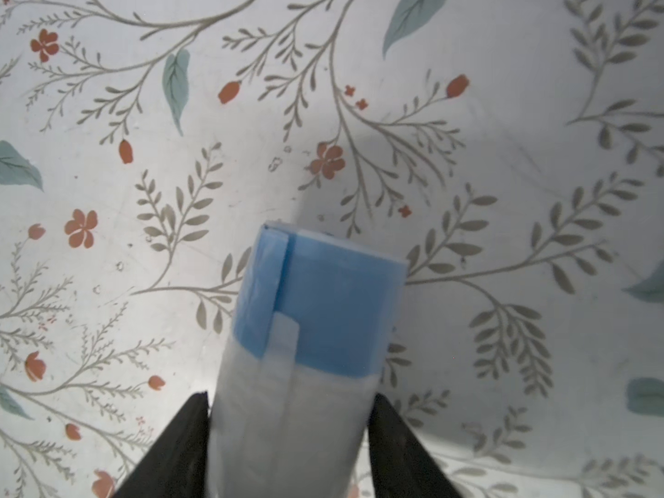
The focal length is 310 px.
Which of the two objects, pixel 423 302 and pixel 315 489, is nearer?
pixel 315 489

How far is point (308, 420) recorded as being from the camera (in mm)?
77

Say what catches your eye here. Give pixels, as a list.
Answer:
- blue band [335, 308]

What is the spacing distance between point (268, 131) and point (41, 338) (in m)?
0.13

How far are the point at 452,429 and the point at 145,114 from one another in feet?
0.52

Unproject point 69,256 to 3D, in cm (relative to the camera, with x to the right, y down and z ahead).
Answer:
(-11.2, 0.3, 11.9)

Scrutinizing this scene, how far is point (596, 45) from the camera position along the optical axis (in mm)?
109

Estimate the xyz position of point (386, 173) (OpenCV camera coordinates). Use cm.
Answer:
(1.9, -2.5, 11.2)

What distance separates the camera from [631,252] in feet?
0.36

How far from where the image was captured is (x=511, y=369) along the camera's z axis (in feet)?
0.37

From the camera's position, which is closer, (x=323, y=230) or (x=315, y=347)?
(x=315, y=347)

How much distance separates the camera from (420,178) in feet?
0.37

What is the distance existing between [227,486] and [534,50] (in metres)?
0.15

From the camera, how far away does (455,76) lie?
11.1 cm

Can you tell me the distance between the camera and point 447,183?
0.366ft

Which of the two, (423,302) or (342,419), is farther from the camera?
(423,302)

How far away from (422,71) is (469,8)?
0.081 feet

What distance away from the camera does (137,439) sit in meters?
0.12
